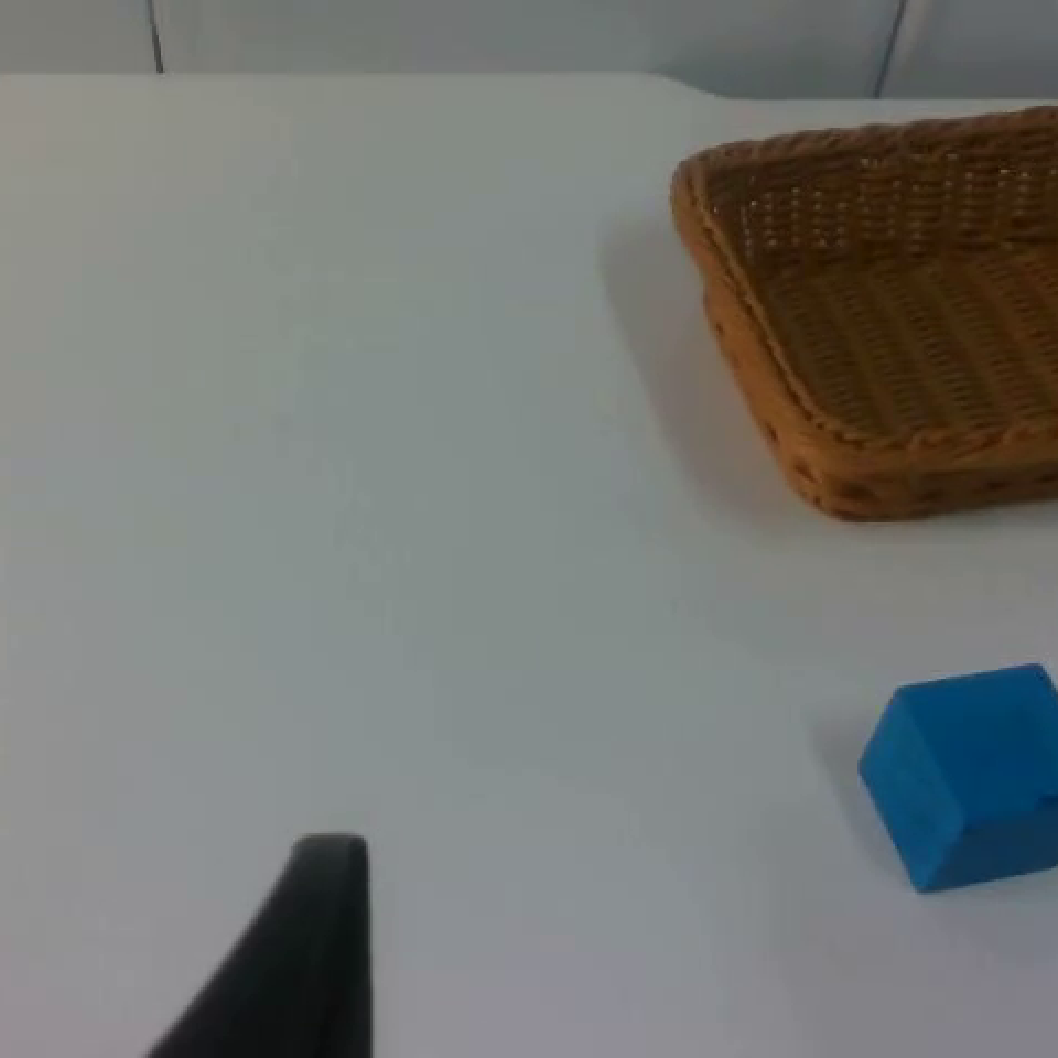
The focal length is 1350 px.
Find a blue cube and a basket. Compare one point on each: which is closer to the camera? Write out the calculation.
Blue cube: pixel (979, 770), depth ≈ 41.0 cm
Basket: pixel (907, 274), depth ≈ 62.0 cm
Compare the depths: 41.0 < 62.0
Closer to the camera: blue cube
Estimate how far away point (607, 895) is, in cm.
43.3
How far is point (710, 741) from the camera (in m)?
0.471
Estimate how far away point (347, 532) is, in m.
0.530
